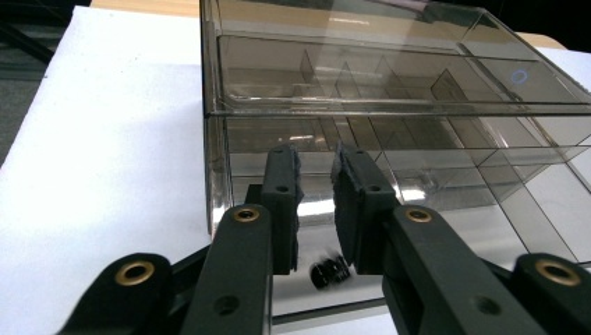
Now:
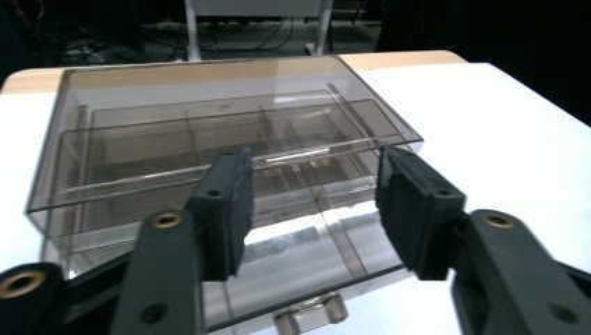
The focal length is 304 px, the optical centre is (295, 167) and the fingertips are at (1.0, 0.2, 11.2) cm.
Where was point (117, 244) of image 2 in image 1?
[256, 177]
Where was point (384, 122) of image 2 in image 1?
[551, 87]
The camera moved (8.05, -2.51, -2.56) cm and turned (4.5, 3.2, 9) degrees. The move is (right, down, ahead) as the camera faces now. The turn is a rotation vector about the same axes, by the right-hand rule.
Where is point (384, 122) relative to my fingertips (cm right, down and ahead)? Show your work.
Match in image 1: (551, 87)
Lens distortion: small
With the camera's turn undone = (551, 87) rotated by (-4.5, -3.2, -9) degrees = (506, 80)
Disparity in x = 506 − 384 = 122 px
Pixels from centre = 506 − 295 = 211 px
Depth = (focal length × move right − pixels from centre × move ahead) / disparity = (304 × 8.05 − 211 × (-2.56)) / 122 = (2447.2 − (-540.16)) / 122 = 2987.36 / 122 = 24.5 cm
Right of the camera = (x − centre x) × depth / focal length = (384 − 295) × 24.5 / 304 = 7.2 cm
Down from the camera = (y − centre y) × depth / focal length = (122 − 167) × 24.5 / 304 = -3.6 cm
From the fingertips = (right, down, depth) − fingertips = (7.2, -3.6, 24.5) − (1.0, 0.2, 11.2) = (6.2, -3.8, 13.3) cm
Would the fingertips close on that exact spot? no
